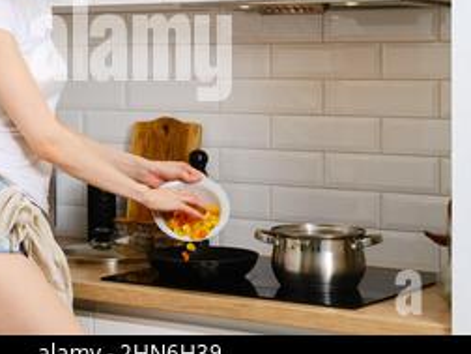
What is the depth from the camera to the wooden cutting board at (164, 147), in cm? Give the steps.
Edge pixels: (151, 119), (151, 222)
True size parallel to the image plane: about 27.1 cm
Apparent size = 222 - 119 = 103 px
Focal length: about 1190 px
Depth = focal length * true size / apparent size = 1190 * 27.1 / 103 = 313.1 cm
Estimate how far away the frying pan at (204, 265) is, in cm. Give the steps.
Edge pixels: (150, 263), (256, 263)
True size parallel to the image plane: about 23.1 cm
Apparent size = 256 - 150 = 106 px
Depth = focal length * true size / apparent size = 1190 * 23.1 / 106 = 259.3 cm
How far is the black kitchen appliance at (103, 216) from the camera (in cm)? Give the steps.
Edge pixels: (101, 189), (100, 247)
True size parallel to the image plane: about 15.2 cm
Apparent size = sqrt((101 - 100)^2 + (247 - 189)^2) = 58 px
Depth = focal length * true size / apparent size = 1190 * 15.2 / 58 = 311.9 cm
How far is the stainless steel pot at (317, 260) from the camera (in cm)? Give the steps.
Edge pixels: (254, 233), (381, 241)
True size parallel to the image plane: about 26.4 cm
Apparent size = sqrt((381 - 254)^2 + (241 - 233)^2) = 127 px
Depth = focal length * true size / apparent size = 1190 * 26.4 / 127 = 247.4 cm
